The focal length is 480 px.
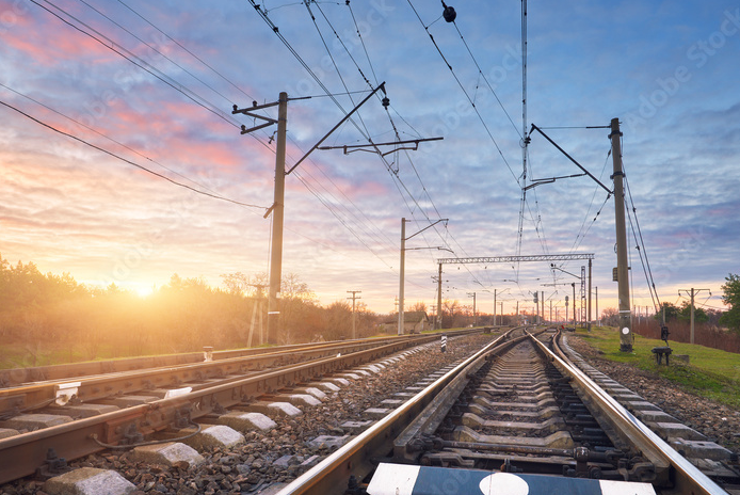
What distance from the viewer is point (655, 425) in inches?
194

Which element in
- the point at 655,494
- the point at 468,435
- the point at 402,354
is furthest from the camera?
the point at 402,354

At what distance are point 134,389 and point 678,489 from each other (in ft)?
21.3

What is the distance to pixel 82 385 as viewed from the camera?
6.00 meters

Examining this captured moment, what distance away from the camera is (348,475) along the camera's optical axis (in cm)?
305

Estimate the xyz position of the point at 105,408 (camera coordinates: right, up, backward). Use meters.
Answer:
(-2.91, -1.79, -5.38)

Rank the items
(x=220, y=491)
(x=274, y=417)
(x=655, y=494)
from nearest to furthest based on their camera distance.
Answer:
(x=655, y=494) → (x=220, y=491) → (x=274, y=417)

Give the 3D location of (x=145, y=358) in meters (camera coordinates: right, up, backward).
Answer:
(-4.45, -2.26, -9.74)

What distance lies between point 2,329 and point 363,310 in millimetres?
44557

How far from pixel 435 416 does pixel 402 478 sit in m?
2.17

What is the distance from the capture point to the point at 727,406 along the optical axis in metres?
6.94

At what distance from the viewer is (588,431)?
461 centimetres

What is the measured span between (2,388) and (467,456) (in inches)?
213

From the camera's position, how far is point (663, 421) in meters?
5.17

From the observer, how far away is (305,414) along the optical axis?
601 cm

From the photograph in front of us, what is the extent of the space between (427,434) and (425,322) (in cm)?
6815

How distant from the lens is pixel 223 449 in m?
4.28

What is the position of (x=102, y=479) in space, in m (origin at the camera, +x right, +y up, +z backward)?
(-1.77, -1.56, -3.22)

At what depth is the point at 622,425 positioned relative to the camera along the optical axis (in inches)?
174

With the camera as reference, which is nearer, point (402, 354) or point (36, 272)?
point (402, 354)

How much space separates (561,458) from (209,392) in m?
3.85

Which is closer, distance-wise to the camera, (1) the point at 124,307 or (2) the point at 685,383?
(2) the point at 685,383
